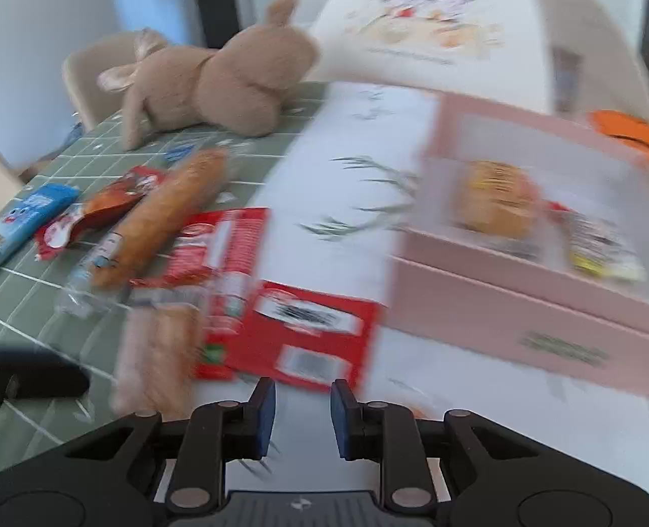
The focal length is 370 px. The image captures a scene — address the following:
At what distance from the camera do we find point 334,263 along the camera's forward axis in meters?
0.241

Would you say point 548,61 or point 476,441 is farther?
point 548,61

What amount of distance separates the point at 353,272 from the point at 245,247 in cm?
7.2

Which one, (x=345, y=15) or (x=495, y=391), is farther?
(x=345, y=15)

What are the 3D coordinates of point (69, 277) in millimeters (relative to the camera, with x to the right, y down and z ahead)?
(-200, 7, 247)

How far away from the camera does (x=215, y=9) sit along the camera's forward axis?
113.35 inches

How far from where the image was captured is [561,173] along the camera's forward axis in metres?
0.274

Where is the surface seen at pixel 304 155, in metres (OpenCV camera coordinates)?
(-0.018, -0.101, 0.342)

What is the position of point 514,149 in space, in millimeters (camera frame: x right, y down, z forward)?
(162, -100, 282)

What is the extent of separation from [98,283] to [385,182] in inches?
8.94

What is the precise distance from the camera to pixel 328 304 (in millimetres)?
211

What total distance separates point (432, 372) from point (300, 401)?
0.069 meters

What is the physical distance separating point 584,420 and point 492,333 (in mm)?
76

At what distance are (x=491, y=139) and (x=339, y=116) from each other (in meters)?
0.180

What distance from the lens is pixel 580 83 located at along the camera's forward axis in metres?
0.428

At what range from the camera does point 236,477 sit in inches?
5.81

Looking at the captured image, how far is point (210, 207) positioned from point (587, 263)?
0.289 metres

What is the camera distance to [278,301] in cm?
21.2

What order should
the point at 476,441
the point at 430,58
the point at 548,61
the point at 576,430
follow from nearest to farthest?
the point at 476,441
the point at 576,430
the point at 548,61
the point at 430,58

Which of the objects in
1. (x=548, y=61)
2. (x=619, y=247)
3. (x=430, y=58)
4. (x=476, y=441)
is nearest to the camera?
(x=476, y=441)

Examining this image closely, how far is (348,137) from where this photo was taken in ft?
1.198

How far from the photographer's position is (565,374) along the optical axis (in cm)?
17.2
